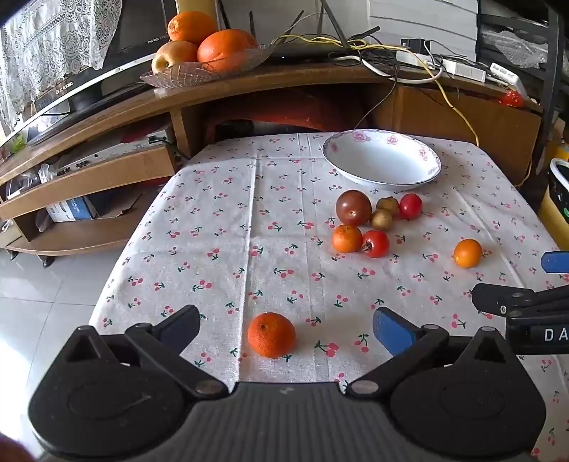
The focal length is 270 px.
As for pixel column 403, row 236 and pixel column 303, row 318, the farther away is pixel column 403, row 236.
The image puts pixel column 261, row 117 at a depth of 0.47 m.
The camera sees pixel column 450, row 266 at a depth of 0.24 m.
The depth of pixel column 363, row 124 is 0.55 m.
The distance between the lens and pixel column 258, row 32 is 0.57 m.
